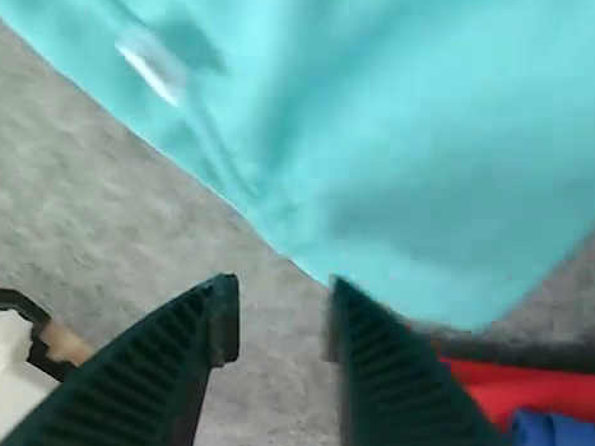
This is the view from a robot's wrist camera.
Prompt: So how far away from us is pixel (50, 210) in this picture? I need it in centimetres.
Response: 18.9 centimetres

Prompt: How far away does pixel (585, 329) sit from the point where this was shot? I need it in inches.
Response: 6.7 inches

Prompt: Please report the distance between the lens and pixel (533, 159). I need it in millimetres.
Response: 138 millimetres

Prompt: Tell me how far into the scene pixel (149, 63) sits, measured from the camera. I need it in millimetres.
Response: 143 millimetres

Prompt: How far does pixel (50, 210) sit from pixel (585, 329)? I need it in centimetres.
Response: 17.0 centimetres

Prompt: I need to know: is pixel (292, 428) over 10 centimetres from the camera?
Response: Yes

